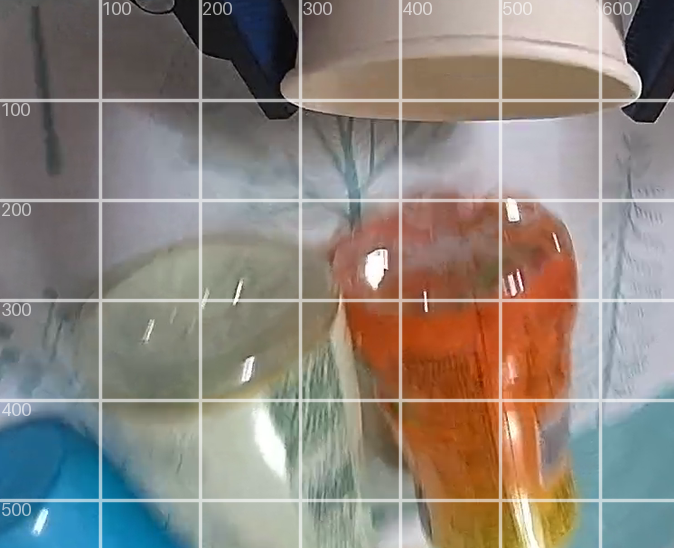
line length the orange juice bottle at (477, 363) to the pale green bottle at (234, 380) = 2.9 inches.
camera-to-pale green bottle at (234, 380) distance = 4.9 inches.
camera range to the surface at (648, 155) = 9.4 inches.
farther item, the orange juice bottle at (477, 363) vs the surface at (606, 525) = The surface at (606, 525).
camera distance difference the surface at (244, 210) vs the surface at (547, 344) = 1.3 inches.
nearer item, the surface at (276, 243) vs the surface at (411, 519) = The surface at (276, 243).
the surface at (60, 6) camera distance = 5.9 inches.
